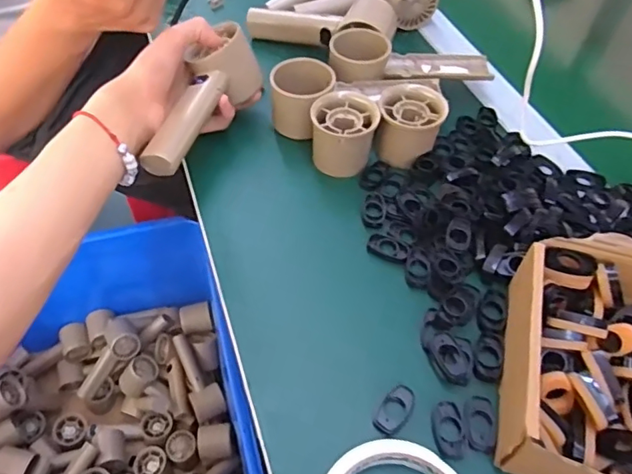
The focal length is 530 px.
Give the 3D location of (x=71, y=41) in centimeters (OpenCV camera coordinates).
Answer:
(-20.8, -16.6, 42.2)

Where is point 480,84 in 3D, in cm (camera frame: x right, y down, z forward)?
(16.0, -15.2, 53.1)

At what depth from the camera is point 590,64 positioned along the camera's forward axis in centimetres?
129.4

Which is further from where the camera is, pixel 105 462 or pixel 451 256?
pixel 105 462

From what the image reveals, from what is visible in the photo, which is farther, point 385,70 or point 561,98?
point 561,98

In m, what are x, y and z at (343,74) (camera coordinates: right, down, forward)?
(0.024, -0.155, 0.498)

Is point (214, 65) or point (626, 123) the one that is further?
point (626, 123)

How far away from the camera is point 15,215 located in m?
0.313

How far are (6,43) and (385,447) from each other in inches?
17.54

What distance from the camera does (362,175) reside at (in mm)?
461

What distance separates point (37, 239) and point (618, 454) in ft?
1.218

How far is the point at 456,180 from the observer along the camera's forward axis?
17.73 inches

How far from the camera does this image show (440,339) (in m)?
0.363

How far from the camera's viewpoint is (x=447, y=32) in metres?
0.613

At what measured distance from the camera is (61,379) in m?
0.977

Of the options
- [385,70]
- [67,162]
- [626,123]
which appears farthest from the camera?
[626,123]

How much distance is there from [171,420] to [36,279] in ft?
2.292

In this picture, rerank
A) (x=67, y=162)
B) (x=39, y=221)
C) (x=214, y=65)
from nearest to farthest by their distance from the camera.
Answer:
(x=39, y=221) → (x=67, y=162) → (x=214, y=65)

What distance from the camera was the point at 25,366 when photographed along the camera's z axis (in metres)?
0.963

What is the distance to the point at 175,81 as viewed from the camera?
447 millimetres

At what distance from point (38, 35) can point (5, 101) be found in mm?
89

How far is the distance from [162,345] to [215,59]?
67.5 cm

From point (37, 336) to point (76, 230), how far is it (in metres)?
0.761
